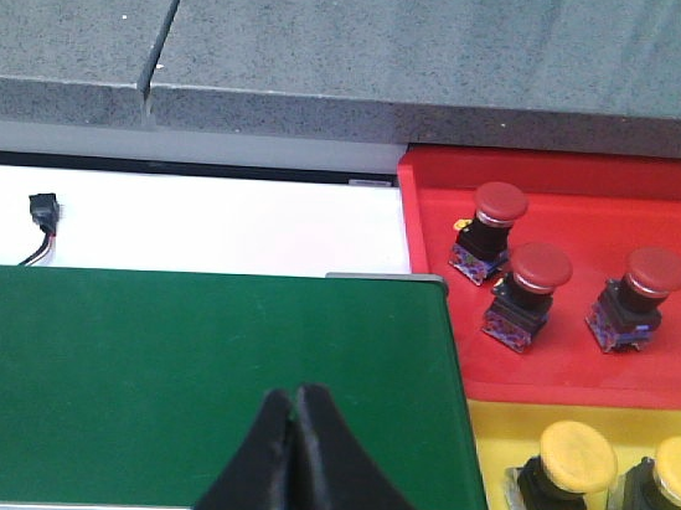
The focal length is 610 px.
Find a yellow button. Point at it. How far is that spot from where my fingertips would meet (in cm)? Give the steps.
Where the fingertips would meet: at (306, 436), depth: about 11.7 cm
Yellow button: at (581, 462), depth: about 30.4 cm
Forward = object depth - fingertip depth = 30.4 - 11.7 = 18.7 cm
Right of the fingertips: about 14.0 cm
Down from the fingertips: about 6.4 cm
Total distance = sqrt(forward^2 + right^2 + down^2) = sqrt(18.7^2 + 14.0^2 + 6.4^2) = 24.2 cm
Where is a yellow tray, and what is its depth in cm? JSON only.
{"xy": [509, 428], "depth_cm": 38.9}
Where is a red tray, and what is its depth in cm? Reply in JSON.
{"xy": [599, 207], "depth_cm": 54.4}
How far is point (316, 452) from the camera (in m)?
0.087
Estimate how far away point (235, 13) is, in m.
0.571
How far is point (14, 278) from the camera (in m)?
0.379
